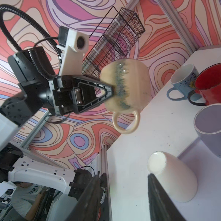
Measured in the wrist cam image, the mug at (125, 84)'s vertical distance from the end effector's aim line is 31 millimeters up.
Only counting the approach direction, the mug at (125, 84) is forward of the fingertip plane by 140 millimeters.
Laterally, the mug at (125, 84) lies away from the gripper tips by 9 millimeters right.
